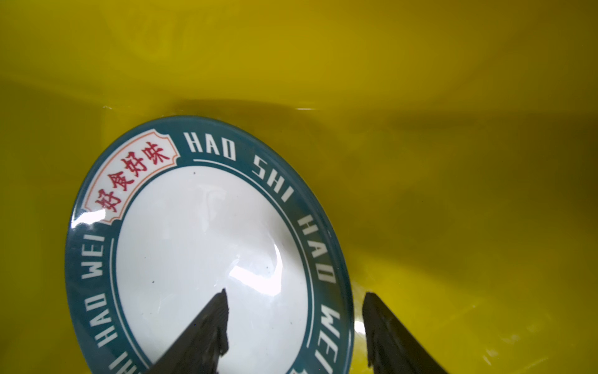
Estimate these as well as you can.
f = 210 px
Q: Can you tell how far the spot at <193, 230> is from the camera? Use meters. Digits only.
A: 0.140
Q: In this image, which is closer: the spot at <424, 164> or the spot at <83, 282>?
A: spot at <424, 164>
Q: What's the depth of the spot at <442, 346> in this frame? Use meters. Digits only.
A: 0.122
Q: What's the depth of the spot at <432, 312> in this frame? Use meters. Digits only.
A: 0.122
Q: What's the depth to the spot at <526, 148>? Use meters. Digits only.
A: 0.106
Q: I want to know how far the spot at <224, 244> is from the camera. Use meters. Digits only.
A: 0.136
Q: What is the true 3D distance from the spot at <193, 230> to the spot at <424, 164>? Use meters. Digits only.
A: 0.147
